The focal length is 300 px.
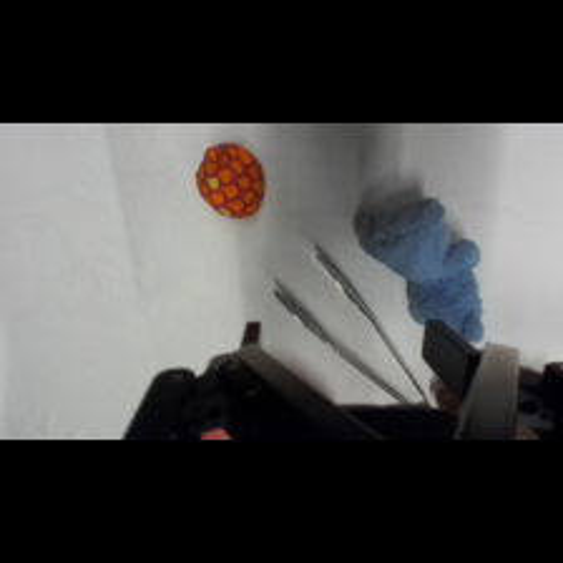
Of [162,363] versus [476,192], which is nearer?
[476,192]

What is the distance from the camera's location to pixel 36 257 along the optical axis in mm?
343

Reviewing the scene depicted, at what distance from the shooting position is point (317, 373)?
37.0 cm

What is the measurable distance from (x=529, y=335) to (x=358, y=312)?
198mm

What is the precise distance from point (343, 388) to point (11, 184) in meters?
0.435

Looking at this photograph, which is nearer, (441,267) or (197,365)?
(441,267)

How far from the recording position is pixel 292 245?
0.330 m

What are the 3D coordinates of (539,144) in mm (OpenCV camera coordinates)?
(250, -138, 297)

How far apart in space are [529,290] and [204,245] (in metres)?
0.360

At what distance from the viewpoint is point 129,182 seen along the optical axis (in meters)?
0.319

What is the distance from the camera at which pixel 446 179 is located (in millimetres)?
308

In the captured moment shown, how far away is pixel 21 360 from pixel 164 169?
0.993ft

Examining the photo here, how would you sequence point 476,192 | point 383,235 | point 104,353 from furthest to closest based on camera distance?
point 104,353
point 476,192
point 383,235

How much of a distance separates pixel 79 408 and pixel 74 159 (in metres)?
0.305

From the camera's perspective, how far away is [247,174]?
0.884ft

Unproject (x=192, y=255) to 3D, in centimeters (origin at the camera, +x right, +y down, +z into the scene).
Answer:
(-10.0, -3.4, 33.7)

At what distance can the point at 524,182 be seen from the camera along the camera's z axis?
12.05 inches

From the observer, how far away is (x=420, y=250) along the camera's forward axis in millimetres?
260

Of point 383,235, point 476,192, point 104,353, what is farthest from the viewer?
point 104,353

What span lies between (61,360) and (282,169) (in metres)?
0.353

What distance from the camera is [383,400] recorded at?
378mm

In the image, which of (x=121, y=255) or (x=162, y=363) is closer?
(x=121, y=255)

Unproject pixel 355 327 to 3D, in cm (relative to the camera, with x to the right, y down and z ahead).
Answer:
(8.5, 5.0, 35.3)
